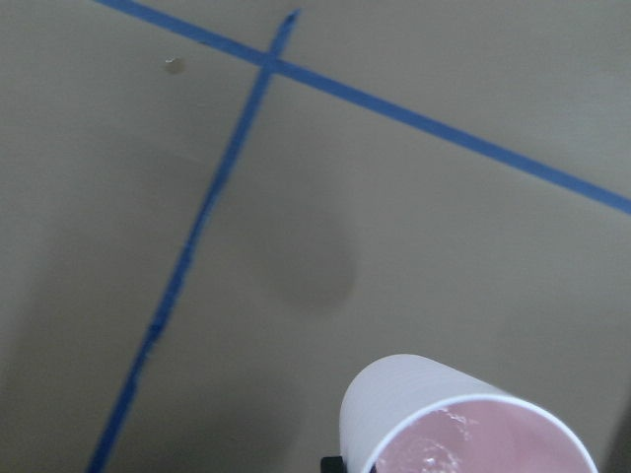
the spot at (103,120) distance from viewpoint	12.3 inches
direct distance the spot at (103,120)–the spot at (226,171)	3.6 inches
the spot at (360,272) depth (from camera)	12.3 inches
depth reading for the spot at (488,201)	12.5 inches
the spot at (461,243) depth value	12.4 inches
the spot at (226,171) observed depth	12.3 inches
